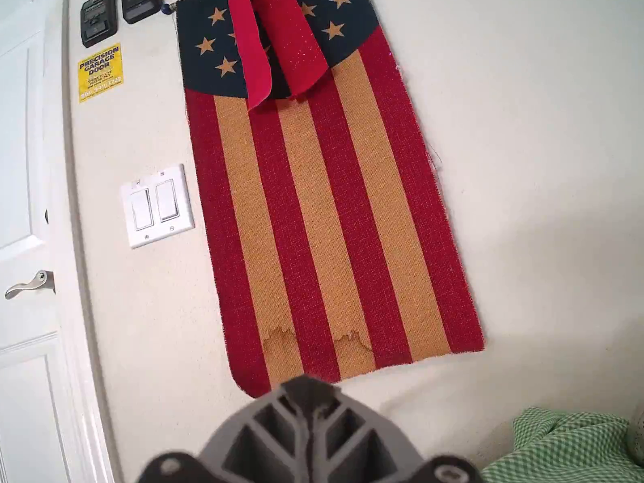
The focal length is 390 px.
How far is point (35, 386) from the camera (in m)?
0.723
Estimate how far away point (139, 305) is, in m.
0.615
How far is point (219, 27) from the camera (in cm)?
64.7
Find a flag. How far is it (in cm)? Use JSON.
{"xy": [341, 278], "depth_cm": 55.1}
